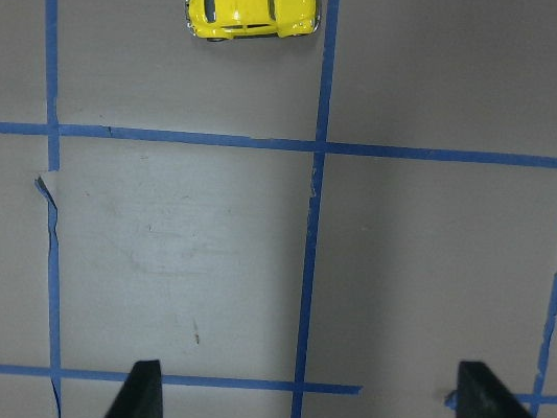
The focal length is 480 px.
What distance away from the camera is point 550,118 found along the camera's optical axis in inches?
17.46

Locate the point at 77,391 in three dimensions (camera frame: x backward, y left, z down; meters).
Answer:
(-0.471, 0.195, 0.178)

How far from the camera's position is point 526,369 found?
1.581 ft

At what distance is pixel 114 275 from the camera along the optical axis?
453 mm

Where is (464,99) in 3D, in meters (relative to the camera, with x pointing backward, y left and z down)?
(-0.438, -0.167, -0.098)

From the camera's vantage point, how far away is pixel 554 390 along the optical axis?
0.486 meters

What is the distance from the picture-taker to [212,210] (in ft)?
1.466

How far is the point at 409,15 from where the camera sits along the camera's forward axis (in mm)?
425

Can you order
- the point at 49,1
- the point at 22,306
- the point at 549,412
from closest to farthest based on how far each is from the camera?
the point at 49,1 < the point at 22,306 < the point at 549,412

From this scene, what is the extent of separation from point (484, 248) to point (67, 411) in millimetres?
432

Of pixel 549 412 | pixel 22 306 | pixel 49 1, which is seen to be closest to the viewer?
pixel 49 1

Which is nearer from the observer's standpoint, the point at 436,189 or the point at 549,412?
the point at 436,189

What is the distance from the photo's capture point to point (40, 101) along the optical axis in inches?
16.76

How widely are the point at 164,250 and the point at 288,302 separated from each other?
127 mm

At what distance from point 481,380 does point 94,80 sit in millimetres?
398

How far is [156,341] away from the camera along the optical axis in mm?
465

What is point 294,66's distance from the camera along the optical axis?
16.92 inches

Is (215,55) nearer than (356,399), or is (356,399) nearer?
(215,55)

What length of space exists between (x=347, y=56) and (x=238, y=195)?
0.158 meters

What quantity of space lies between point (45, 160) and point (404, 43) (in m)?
0.339

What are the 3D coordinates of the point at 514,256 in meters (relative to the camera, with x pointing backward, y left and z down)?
(-0.463, -0.223, 0.045)

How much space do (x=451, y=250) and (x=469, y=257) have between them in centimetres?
1.9
